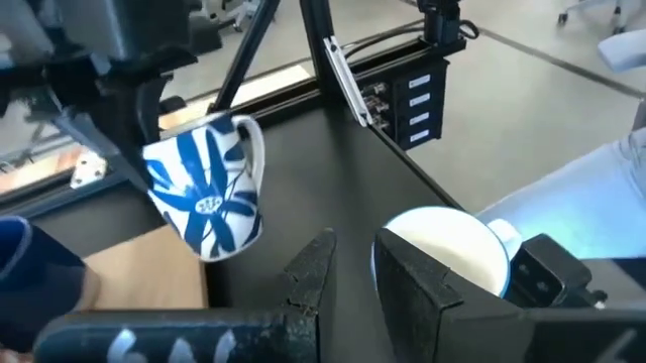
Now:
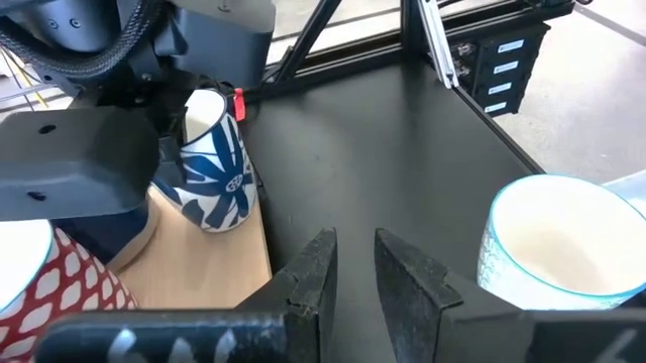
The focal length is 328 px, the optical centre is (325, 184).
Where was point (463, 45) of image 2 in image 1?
[378, 84]
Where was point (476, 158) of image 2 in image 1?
[393, 191]
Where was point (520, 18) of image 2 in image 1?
[422, 57]
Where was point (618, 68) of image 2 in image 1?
[531, 83]
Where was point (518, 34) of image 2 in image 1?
[423, 70]
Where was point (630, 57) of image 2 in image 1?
[539, 73]
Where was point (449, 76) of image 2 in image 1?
[363, 115]
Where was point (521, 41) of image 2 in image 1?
[428, 76]
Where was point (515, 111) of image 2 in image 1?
[438, 137]
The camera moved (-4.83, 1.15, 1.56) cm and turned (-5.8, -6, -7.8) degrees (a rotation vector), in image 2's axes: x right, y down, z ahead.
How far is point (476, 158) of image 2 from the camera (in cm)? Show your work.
Same point in image 1: (393, 191)
Lens distortion: small
With the camera's turn undone = (393, 191) rotated by (5.8, 6, 7.8) degrees = (430, 169)
Disparity in x = 430 − 476 = -46 px
Pixels from centre = 430 − 325 = 105 px
Depth = (focal length × move right − pixels from centre × move ahead) / disparity = (328 × (-4.83) − 105 × 1.56) / (-46) = (-1584.24 − 163.8) / (-46) = -1748.04 / (-46) = 38.0 cm
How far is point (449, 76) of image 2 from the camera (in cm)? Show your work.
Same point in image 1: (363, 115)
Lens distortion: small
With the camera's turn undone = (363, 115) rotated by (5.8, 6, 7.8) degrees = (412, 86)
Disparity in x = 412 − 449 = -37 px
Pixels from centre = 412 − 325 = 87 px
Depth = (focal length × move right − pixels from centre × move ahead) / disparity = (328 × (-4.83) − 87 × 1.56) / (-37) = (-1584.24 − 135.72) / (-37) = -1719.96 / (-37) = 46.5 cm
